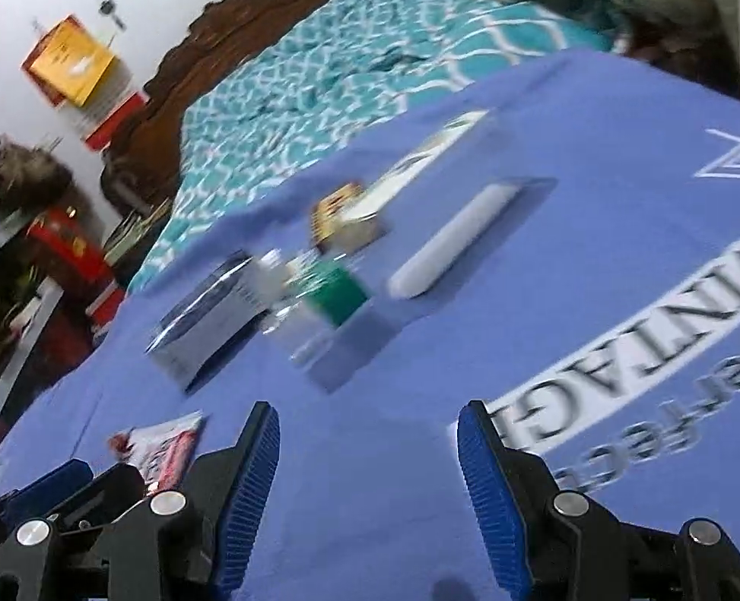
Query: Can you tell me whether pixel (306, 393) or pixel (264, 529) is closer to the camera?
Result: pixel (264, 529)
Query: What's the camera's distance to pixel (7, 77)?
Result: 163.0 cm
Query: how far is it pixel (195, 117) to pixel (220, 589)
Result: 216.3 cm
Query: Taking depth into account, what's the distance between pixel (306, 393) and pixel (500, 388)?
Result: 12.2 cm
